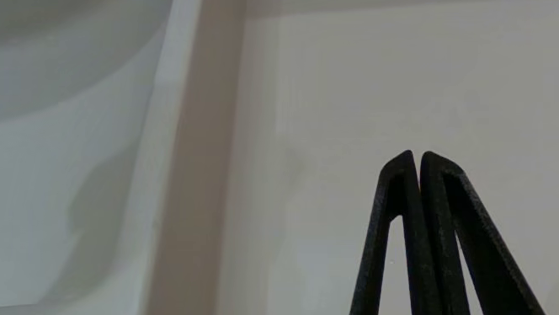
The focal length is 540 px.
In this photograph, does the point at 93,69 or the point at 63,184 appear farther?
the point at 93,69

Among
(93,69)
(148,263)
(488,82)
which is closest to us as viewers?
(148,263)

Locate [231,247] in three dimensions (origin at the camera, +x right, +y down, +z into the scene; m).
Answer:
(-0.022, 0.044, 0.272)

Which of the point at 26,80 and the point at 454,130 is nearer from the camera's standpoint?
the point at 454,130

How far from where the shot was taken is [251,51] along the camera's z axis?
352 mm

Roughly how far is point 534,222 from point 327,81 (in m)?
0.146

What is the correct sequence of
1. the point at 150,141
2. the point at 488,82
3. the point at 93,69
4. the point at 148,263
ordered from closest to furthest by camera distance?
the point at 148,263 < the point at 150,141 < the point at 488,82 < the point at 93,69

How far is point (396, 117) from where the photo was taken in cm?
29.8

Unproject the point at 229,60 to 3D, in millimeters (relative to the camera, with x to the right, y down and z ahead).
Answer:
(-27, -56, 330)

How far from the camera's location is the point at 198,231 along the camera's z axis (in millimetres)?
250

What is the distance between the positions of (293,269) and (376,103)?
0.110 meters

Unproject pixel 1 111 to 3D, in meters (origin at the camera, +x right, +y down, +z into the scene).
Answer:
(-0.189, -0.031, 0.421)

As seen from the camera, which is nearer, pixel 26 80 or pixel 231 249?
pixel 231 249

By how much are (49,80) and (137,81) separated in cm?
8.8

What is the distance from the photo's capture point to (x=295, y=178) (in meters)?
0.288

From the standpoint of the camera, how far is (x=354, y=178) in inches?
11.03

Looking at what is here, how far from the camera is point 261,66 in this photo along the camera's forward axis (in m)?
0.343

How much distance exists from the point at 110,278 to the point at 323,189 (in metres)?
0.117

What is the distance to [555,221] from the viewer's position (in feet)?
0.783

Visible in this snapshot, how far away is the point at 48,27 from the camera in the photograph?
454 mm

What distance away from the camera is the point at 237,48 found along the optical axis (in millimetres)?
347

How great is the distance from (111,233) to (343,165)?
0.129 metres

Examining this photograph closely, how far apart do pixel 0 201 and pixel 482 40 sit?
307mm
